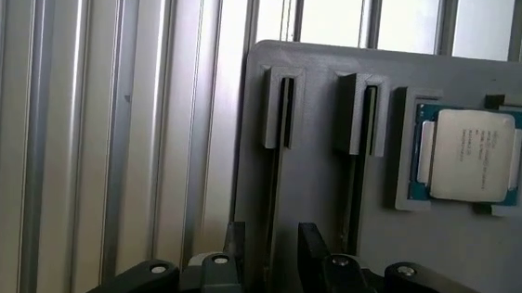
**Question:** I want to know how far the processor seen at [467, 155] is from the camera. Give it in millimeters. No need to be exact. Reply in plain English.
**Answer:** About 168 mm from the camera.

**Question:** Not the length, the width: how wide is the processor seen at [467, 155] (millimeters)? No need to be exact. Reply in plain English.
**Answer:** The processor seen at [467, 155]: about 51 mm.

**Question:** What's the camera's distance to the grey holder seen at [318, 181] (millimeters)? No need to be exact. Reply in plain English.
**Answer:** Roughly 180 mm from the viewpoint.

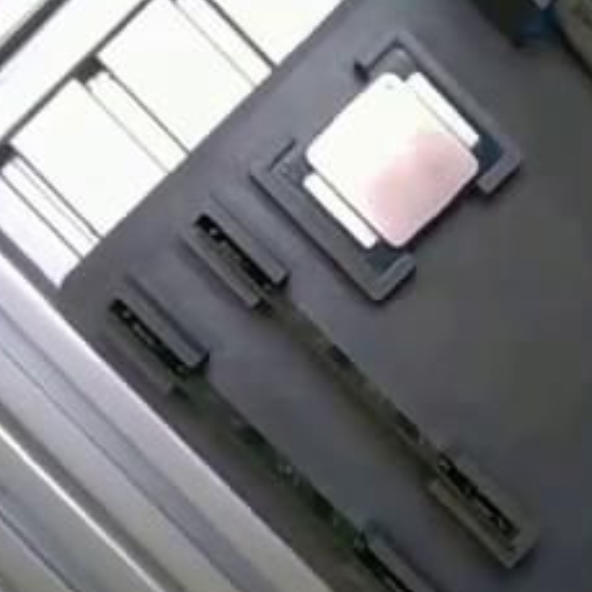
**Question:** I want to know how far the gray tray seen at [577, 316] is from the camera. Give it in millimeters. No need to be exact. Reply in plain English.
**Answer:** About 324 mm from the camera.

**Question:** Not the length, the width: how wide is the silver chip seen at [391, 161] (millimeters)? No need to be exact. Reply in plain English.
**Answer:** The silver chip seen at [391, 161]: about 42 mm.

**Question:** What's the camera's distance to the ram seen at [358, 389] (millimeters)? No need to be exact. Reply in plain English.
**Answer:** Roughly 321 mm from the viewpoint.

